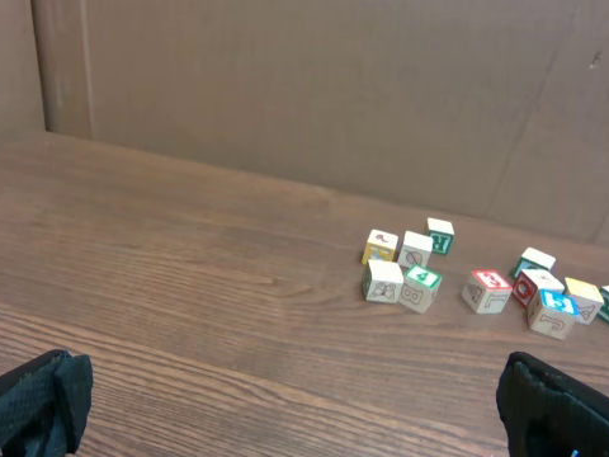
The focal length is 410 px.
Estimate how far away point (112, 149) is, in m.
0.656
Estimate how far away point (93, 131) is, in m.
0.715
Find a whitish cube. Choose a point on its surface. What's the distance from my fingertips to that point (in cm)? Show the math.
Where the fingertips would meet: pixel (274, 375), depth ≈ 9.5 cm
Whitish cube: pixel (552, 315), depth ≈ 37.7 cm
Ahead = object depth − fingertip depth = 37.7 − 9.5 = 28.2 cm
Right of the fingertips ≈ 25.4 cm
Down from the fingertips ≈ 4.5 cm
Total distance = √(ahead² + right² + down²) = √(28.2² + 25.4² + 4.5²) = 38.2 cm
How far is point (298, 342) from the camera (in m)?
0.341
